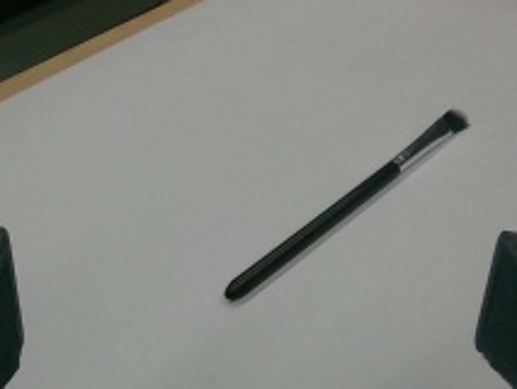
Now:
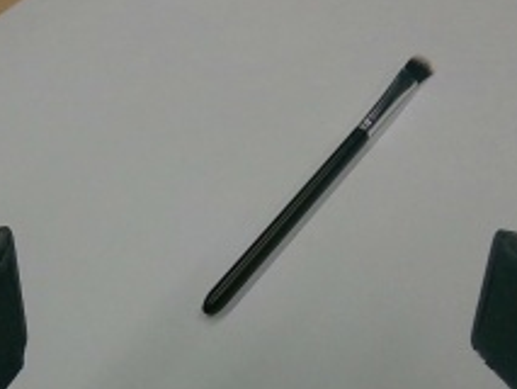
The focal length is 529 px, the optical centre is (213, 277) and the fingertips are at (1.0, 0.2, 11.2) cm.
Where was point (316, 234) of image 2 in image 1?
[339, 244]
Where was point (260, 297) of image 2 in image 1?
[279, 291]
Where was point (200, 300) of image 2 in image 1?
[222, 287]
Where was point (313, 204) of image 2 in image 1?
[342, 220]
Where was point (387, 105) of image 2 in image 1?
[421, 146]
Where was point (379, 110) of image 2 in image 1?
[414, 150]
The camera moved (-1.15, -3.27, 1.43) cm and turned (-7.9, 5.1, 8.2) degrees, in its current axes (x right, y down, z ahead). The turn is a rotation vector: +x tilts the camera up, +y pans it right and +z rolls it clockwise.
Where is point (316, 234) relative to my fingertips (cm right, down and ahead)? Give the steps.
Same point in image 1: (339, 244)
Lens distortion: small
Corrected for the turn = (339, 244) rotated by (7.9, -5.1, -8.2) degrees = (281, 157)
Parallax in y = 157 − 234 = -77 px
Pixels from centre = 157 − 277 = -120 px
Depth = (focal length × move down − pixels from centre × move ahead) ÷ parallax = (529 × (-3.27) − (-120) × 1.43) ÷ (-77) = (-1729.83 − (-171.6)) ÷ (-77) = -1558.23 ÷ (-77) = 20.2 cm
Right of the camera = (x − centre x) × depth ÷ focal length = (316 − 213) × 20.2 ÷ 529 = 3.9 cm
Down from the camera = (y − centre y) × depth ÷ focal length = (234 − 277) × 20.2 ÷ 529 = -1.6 cm
From the fingertips = (right, down, depth) − fingertips = (3.9, -1.6, 20.2) − (1.0, 0.2, 11.2) = (2.9, -1.8, 9.0) cm
Between the fingers? no
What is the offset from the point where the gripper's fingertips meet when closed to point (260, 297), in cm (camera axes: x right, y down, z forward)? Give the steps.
Same point in image 1: (279, 291)
Lens distortion: small
Corrected for the turn = (279, 291) rotated by (7.9, -5.1, -8.2) degrees = (228, 212)
Parallax in y = 212 − 297 = -85 px
Pixels from centre = 212 − 277 = -65 px
Depth = (focal length × move down − pixels from centre × move ahead) ÷ parallax = (529 × (-3.27) − (-65) × 1.43) ÷ (-85) = (-1729.83 − (-92.95)) ÷ (-85) = -1636.88 ÷ (-85) = 19.3 cm
Right of the camera = (x − centre x) × depth ÷ focal length = (260 − 213) × 19.3 ÷ 529 = 1.7 cm
Down from the camera = (y − centre y) × depth ÷ focal length = (297 − 277) × 19.3 ÷ 529 = 0.7 cm
From the fingertips = (right, down, depth) − fingertips = (1.7, 0.7, 19.3) − (1.0, 0.2, 11.2) = (0.7, 0.5, 8.1) cm
Between the fingers? no
